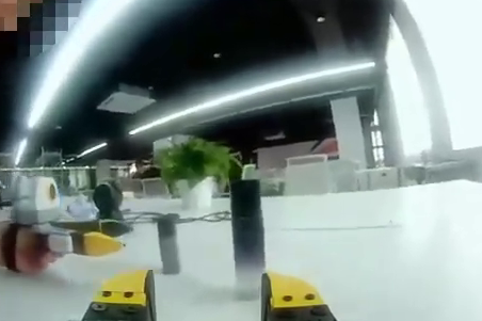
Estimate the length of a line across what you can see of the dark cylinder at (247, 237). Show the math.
True size ≈ 3.0 cm
Endpoints: (232, 239), (263, 237)
Apparent size = √((263 − 232)² + (239 − 237)²) = 31 px
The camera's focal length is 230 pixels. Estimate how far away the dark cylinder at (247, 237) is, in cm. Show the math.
Depth = focal length × true size ÷ apparent size = 230 × 3.0 ÷ 31 = 22.3 cm
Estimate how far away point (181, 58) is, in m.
3.160
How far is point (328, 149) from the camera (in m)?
4.744
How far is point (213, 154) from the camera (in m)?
0.955
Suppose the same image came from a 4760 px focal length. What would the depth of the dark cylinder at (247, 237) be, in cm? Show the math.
Depth = focal length × true size ÷ apparent size = 4760 × 3.0 ÷ 31 = 460.6 cm
